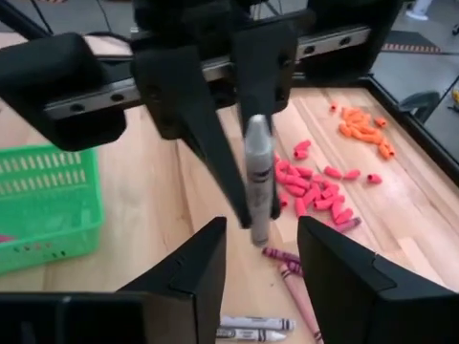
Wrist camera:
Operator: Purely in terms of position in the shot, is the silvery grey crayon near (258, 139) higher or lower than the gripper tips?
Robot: Higher.
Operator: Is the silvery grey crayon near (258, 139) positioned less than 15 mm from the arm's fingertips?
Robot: No.
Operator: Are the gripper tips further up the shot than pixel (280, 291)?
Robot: Yes.
